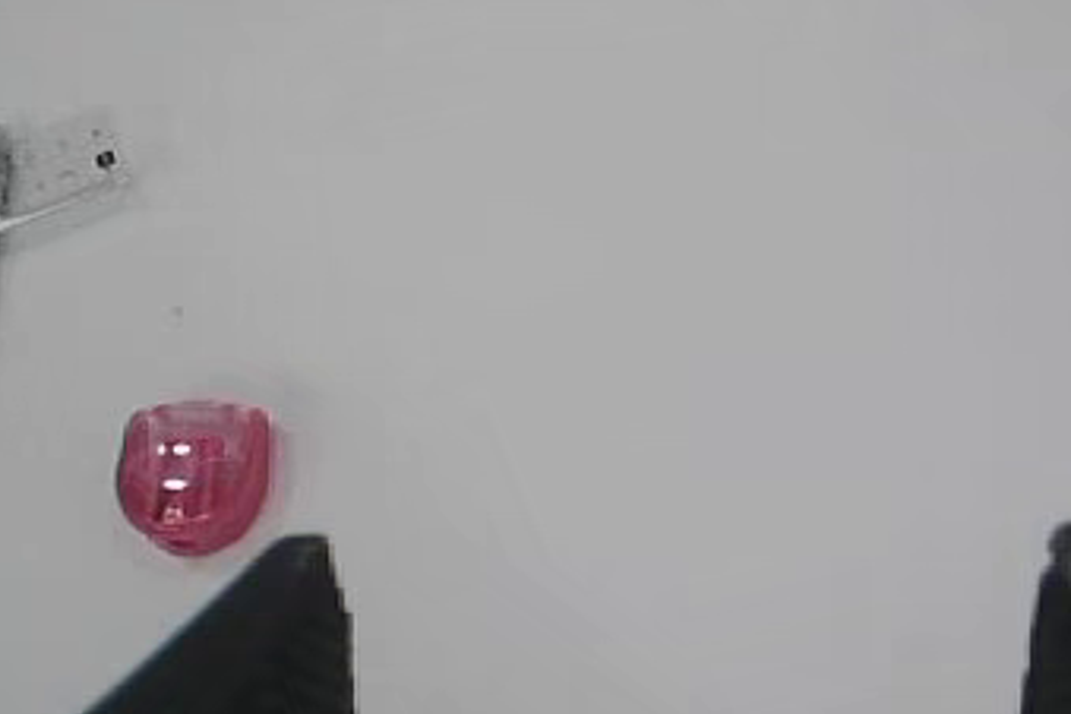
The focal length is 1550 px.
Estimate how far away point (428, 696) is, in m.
0.403
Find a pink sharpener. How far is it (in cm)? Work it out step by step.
Position in the image: (194, 469)
Opposite edges: (118, 478), (270, 478)
Apparent span = 270 - 118 = 152 px
True span ≈ 3.8 cm
Depth = focal length · true span / apparent span = 1550 · 3.8 / 152 = 38.8 cm
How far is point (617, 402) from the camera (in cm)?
43.8
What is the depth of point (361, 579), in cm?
41.8
